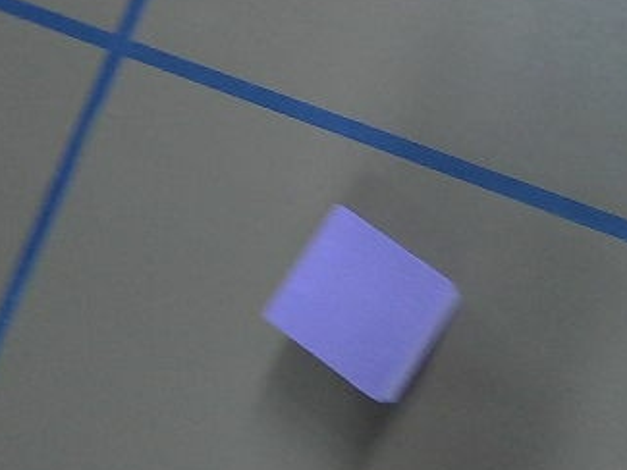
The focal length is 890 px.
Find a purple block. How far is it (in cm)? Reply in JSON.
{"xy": [355, 301], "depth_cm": 38.9}
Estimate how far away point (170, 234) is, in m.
0.476
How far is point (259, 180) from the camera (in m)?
0.473
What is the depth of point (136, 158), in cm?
48.7
